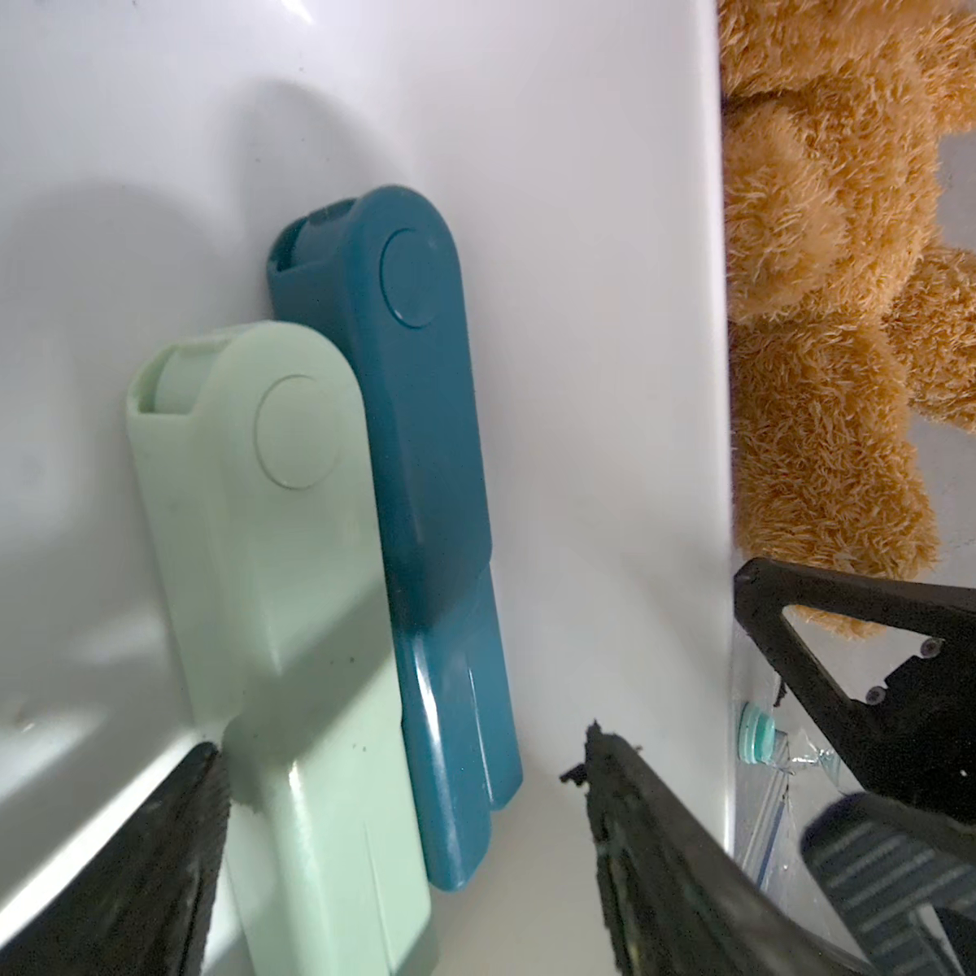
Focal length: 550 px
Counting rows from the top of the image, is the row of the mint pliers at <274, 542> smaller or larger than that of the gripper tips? Smaller
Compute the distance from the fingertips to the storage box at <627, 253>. 0.092 m
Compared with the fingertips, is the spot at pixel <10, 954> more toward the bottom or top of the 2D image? Bottom
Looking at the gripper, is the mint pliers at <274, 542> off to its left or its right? Left
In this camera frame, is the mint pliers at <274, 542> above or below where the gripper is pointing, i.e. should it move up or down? Up
